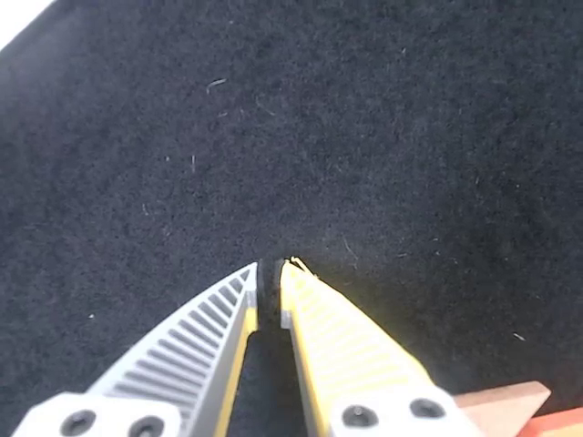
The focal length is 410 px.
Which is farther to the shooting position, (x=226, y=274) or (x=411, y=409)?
(x=226, y=274)

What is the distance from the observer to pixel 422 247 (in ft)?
0.45

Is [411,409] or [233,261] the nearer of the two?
[411,409]

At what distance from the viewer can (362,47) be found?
13.2 centimetres

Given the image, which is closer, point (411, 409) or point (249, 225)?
point (411, 409)

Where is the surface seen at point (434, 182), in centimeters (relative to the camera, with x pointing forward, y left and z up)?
(13.6, -5.0, 1.0)

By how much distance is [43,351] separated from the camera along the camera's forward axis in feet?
0.43

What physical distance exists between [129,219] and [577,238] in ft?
0.49

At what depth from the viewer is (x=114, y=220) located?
13.1 cm

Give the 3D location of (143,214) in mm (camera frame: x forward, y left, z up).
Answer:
(131, 44, 0)

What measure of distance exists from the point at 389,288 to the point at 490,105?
6.8 centimetres

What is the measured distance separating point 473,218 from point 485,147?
2.4cm

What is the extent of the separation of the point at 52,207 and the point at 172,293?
0.05 metres

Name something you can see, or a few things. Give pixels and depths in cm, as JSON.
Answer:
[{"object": "tan triangle", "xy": [501, 401], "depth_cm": 13.2}]

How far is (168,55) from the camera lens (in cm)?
12.8

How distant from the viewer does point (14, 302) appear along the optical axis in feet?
0.43

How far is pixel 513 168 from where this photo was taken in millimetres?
138

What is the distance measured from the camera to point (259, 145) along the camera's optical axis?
5.19 inches
